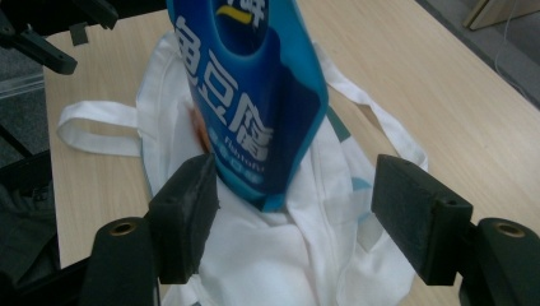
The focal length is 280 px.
Give an estimate of the distance between the tote seen at 268,262 and point 271,227. Reply in plain English.
Answer:
Approximately 3.6 centimeters.
How much distance separates the camera from the tote seen at 268,262? Reply in plain English.
Answer:
23.7 centimeters from the camera.
Given point 475,21 and point 177,225, return the one closer to the camera. Reply in plain English.
Answer:
Point 177,225, by the look of it.
How far does the camera sit from point 440,145? Reply in plain English.
Answer:
Roughly 33.9 centimeters.
Would you say point 42,157 sits under 30 centimeters away from the camera?
Answer:
No.
